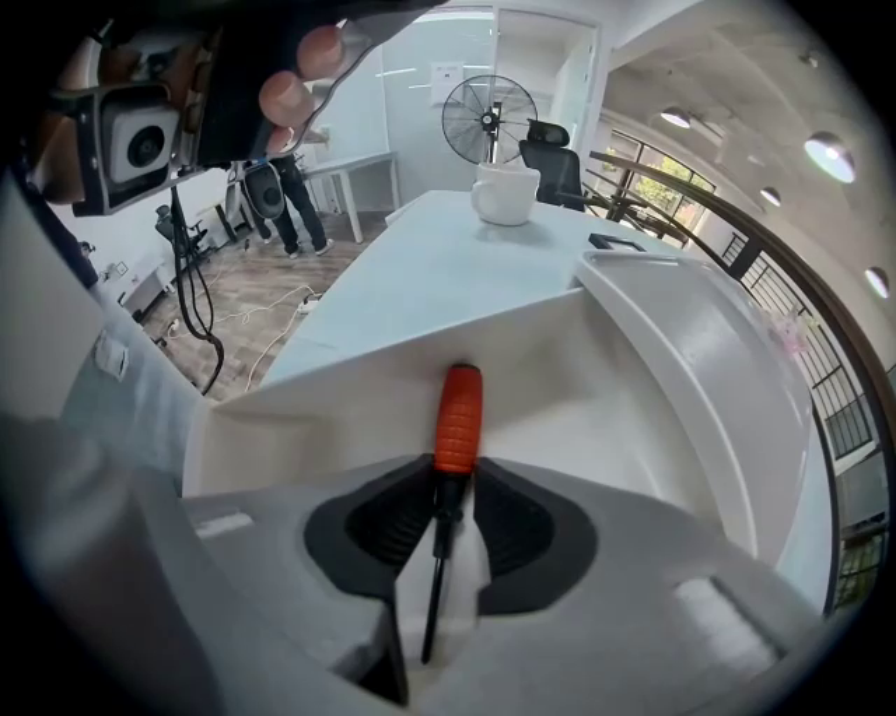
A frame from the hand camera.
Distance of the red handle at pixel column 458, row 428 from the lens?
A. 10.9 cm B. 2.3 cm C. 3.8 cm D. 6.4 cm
A. 10.9 cm
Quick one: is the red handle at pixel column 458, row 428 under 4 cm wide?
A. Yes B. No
A. Yes
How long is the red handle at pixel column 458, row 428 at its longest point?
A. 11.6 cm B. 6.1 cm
B. 6.1 cm
